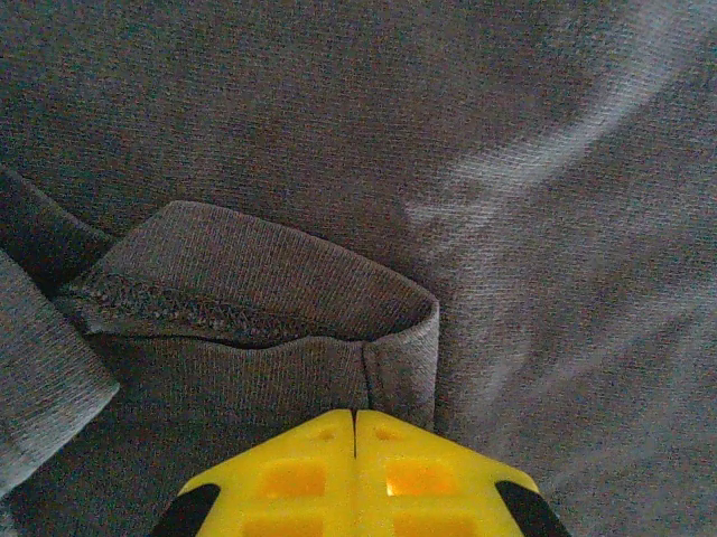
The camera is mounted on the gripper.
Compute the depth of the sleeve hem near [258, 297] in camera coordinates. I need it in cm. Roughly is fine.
9 cm
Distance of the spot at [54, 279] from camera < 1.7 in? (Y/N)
N
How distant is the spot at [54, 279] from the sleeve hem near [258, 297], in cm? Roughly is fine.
4 cm
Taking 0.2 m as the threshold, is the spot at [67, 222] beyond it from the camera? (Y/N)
N
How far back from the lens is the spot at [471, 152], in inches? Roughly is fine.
3 in
